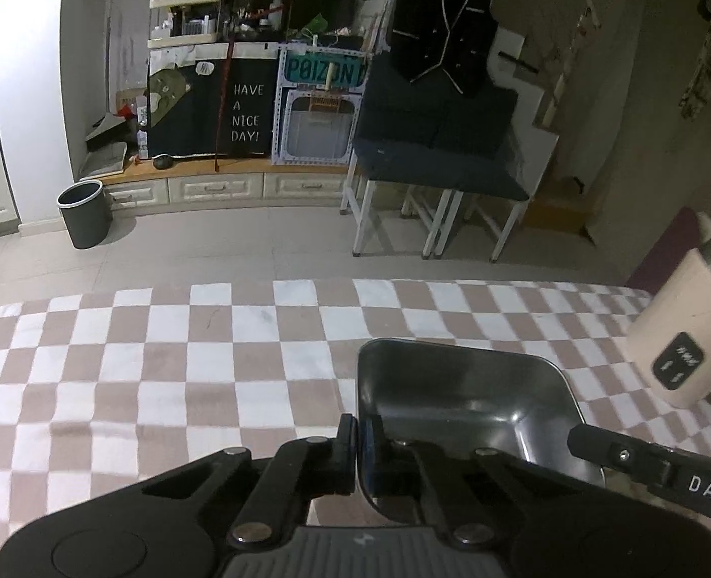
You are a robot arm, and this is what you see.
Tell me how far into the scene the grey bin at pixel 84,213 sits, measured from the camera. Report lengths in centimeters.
132.0 cm
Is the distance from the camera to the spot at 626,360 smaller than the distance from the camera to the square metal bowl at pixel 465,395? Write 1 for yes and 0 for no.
0
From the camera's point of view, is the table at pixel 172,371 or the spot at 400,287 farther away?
the spot at 400,287
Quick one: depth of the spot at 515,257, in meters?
1.936 m
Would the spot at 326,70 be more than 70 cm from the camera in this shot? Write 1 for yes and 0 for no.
1
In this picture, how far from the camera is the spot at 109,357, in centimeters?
25.1 cm
